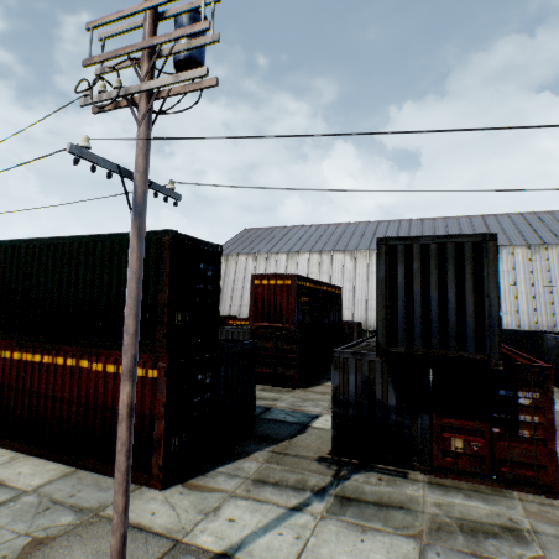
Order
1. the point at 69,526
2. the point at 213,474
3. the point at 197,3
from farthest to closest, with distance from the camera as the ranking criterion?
the point at 213,474 > the point at 69,526 > the point at 197,3

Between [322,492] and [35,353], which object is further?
[35,353]

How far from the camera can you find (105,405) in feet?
32.1

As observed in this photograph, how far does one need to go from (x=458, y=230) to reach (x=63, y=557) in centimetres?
5141

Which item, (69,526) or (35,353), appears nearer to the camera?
(69,526)

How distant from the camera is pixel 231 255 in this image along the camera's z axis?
54.3 metres

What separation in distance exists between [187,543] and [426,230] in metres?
50.2

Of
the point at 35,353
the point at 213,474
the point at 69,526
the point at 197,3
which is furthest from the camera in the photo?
the point at 35,353

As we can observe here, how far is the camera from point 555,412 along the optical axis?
18.5 metres

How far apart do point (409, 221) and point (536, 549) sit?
171 ft

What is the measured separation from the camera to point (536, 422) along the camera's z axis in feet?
33.1

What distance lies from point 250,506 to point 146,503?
219 cm

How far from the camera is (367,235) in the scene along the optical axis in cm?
5325

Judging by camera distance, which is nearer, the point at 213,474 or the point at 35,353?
the point at 213,474

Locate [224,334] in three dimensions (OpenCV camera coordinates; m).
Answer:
(-3.19, 3.05, 22.37)

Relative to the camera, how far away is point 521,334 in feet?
95.5

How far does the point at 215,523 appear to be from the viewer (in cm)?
780

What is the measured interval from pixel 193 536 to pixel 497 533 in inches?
229

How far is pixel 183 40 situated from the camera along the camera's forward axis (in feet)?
18.9

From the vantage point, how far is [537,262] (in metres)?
41.9

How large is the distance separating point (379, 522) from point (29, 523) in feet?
22.2

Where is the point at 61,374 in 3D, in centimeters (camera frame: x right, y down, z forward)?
(-589, 252, 1034)

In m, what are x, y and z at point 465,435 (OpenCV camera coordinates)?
(4.67, 3.93, 10.59)
